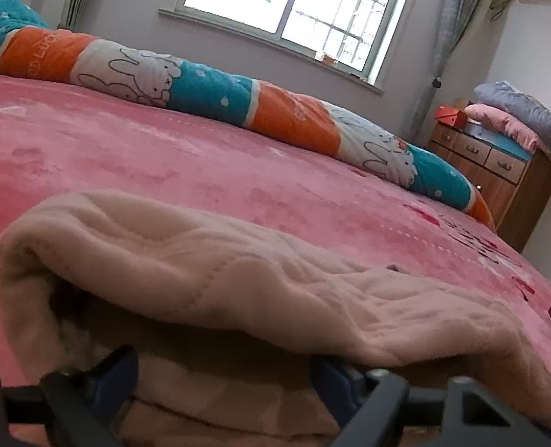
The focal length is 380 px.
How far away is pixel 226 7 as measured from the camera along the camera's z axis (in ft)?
6.866

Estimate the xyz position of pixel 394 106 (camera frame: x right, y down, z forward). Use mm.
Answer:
(812, -793, 2394)

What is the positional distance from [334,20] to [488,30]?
1124 mm

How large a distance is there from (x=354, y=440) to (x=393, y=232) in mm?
506

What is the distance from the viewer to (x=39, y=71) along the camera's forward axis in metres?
0.750

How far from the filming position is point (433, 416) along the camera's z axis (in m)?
0.083

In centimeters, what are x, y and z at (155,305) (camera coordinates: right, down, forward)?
(-3.5, 2.4, 10.6)

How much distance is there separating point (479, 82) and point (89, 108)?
2566 millimetres

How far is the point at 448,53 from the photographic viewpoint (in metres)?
2.180

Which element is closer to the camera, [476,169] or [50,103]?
[50,103]

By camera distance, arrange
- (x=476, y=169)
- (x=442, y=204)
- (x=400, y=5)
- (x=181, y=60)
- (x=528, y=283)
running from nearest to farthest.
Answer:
(x=528, y=283) < (x=181, y=60) < (x=442, y=204) < (x=476, y=169) < (x=400, y=5)

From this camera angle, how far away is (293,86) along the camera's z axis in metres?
2.256

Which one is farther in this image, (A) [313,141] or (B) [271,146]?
(A) [313,141]

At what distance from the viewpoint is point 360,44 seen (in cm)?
234.9

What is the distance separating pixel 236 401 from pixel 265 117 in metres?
0.853

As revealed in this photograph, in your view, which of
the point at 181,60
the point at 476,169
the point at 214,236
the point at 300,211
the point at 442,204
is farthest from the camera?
the point at 476,169

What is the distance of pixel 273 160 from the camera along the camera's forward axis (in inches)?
26.19

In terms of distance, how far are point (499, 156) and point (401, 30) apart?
108.8cm

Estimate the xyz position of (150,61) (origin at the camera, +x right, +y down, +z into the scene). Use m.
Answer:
(-0.298, -0.413, 0.850)

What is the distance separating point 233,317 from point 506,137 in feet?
6.563

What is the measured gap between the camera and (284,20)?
7.157 ft

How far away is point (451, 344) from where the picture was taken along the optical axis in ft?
0.420

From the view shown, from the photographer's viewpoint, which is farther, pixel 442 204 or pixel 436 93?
pixel 436 93
